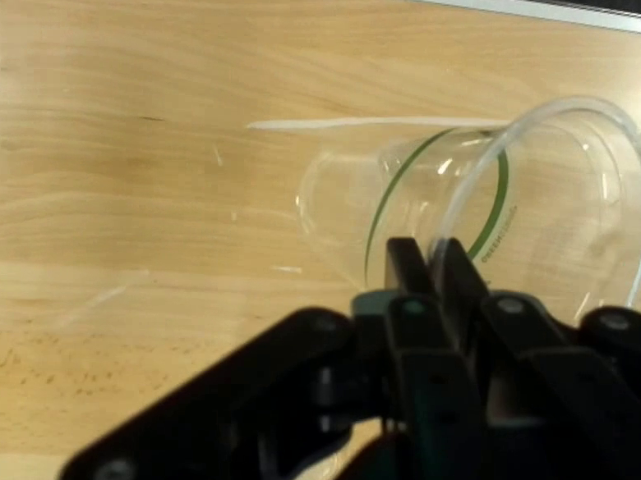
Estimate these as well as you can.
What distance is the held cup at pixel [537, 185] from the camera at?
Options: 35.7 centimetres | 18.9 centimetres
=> 35.7 centimetres
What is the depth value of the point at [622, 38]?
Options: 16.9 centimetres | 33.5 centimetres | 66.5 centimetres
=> 33.5 centimetres
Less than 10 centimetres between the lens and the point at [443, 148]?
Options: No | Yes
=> No
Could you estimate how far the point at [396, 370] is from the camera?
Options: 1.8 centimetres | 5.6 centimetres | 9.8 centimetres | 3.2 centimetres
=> 9.8 centimetres
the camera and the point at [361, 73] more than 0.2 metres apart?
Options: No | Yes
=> Yes
